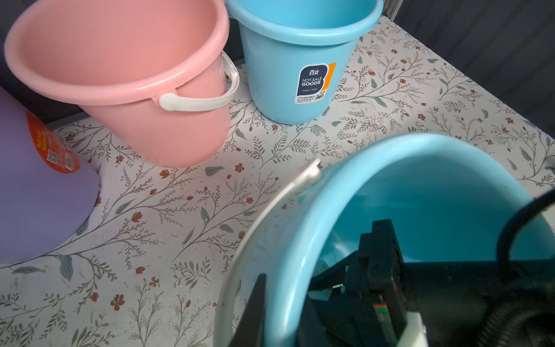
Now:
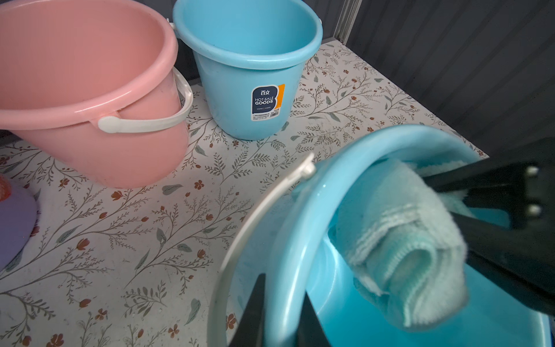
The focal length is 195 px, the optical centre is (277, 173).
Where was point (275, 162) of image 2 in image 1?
[316, 148]
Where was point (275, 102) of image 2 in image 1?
[322, 84]
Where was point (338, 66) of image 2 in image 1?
[385, 45]
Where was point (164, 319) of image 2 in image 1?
[208, 293]
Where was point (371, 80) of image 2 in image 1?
[423, 61]
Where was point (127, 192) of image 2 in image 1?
[174, 171]
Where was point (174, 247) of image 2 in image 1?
[217, 227]
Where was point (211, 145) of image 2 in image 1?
[250, 128]
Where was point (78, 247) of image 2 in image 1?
[133, 219]
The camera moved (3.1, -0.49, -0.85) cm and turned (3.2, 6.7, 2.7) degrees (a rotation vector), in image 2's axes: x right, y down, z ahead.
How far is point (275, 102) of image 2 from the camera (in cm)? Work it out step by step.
In image 1: (322, 84)
Lens distortion: small
Without the rotation = (322, 84) rotated by (-3.2, -6.7, -2.7) degrees = (294, 97)
Parallax in x = 294 − 275 = 19 px
Pixels from centre = 294 − 277 = 17 px
Depth = (focal length × move right − pixels from centre × move ahead) ÷ parallax = (195 × 3.1 − 17 × (-0.85)) ÷ 19 = (604.5 − (-14.45)) ÷ 19 = 618.95 ÷ 19 = 32.6 cm
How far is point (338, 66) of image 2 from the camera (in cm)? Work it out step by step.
In image 1: (385, 45)
Lens distortion: small, but non-square pixels can throw off triangulation
Depth by eye ≈ 58.1 cm
